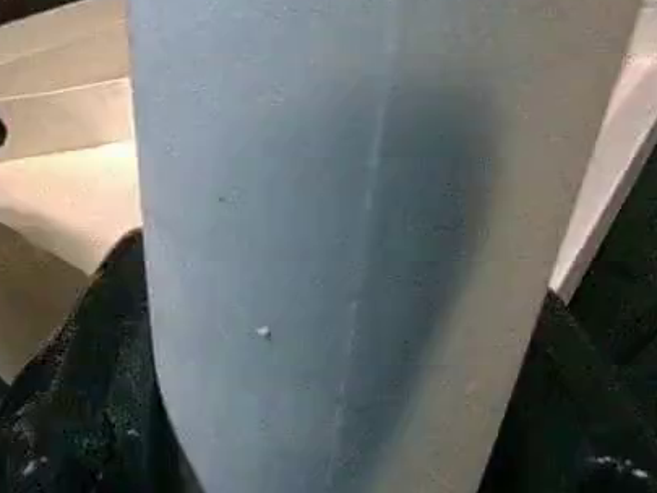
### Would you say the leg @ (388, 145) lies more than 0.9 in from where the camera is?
yep

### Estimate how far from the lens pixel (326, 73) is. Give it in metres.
0.046 m

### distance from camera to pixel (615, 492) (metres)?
0.062 m

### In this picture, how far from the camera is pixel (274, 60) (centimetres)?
4.6 cm

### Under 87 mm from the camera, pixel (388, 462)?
yep

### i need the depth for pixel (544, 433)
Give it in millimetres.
69 mm

